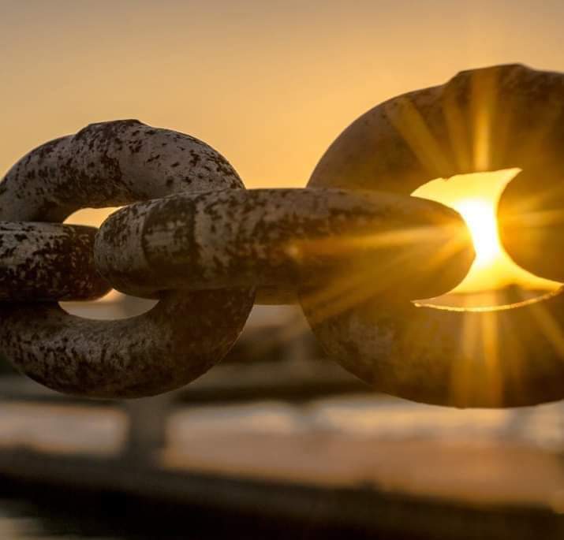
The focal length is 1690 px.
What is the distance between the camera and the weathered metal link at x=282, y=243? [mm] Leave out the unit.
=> 579
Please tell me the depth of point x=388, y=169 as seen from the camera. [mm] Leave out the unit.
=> 622
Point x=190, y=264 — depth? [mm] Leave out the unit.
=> 591
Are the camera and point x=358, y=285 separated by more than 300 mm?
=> Yes.
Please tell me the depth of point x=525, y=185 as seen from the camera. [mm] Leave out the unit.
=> 605
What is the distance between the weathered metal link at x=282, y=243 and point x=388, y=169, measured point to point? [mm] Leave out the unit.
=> 64
